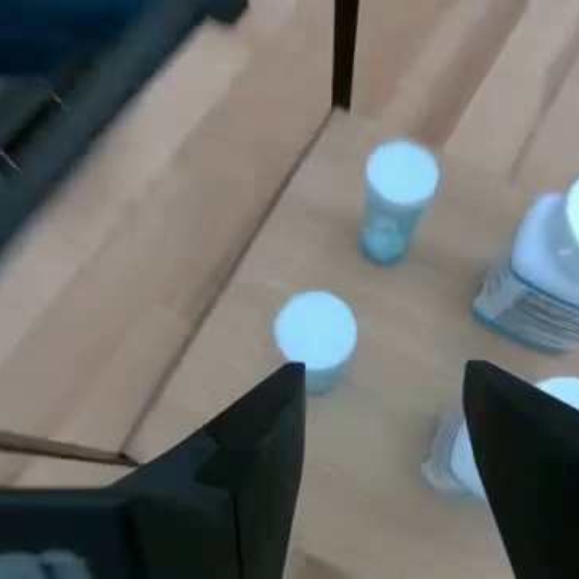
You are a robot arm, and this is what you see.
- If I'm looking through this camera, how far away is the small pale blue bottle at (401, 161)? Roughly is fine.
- The camera is separated from the small pale blue bottle at (401, 161) by 19 cm.
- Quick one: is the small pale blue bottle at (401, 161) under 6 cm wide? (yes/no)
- yes
